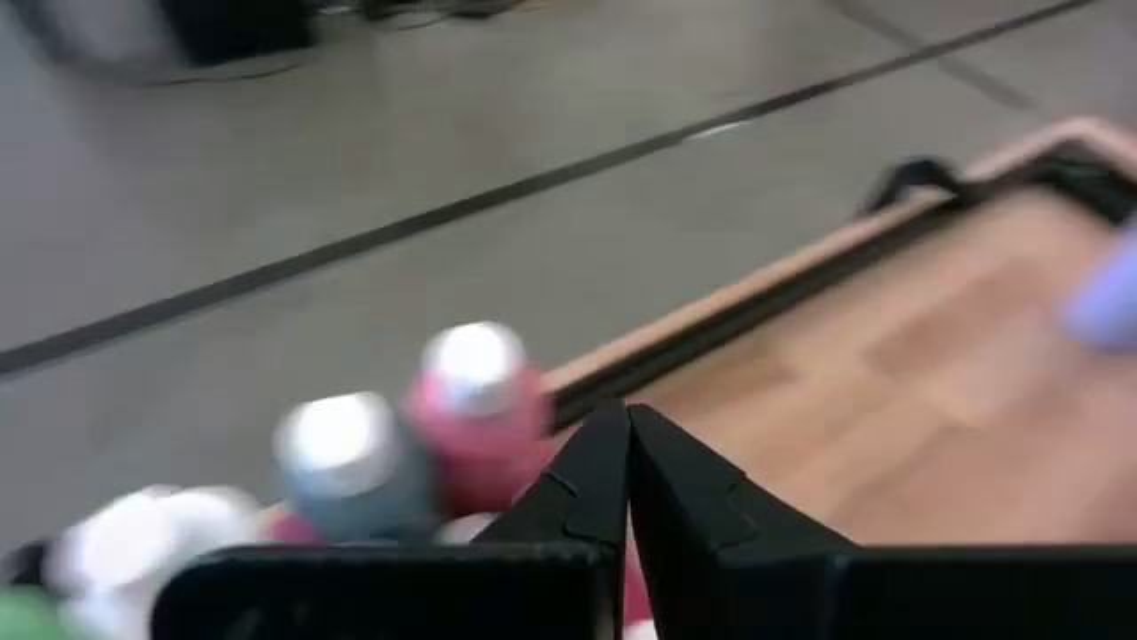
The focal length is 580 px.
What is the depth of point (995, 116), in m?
2.278
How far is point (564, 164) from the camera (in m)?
1.904
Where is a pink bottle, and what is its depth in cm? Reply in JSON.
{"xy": [480, 411], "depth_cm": 20.3}
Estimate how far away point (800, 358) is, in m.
0.413
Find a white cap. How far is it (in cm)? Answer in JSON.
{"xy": [338, 434], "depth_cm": 17.3}
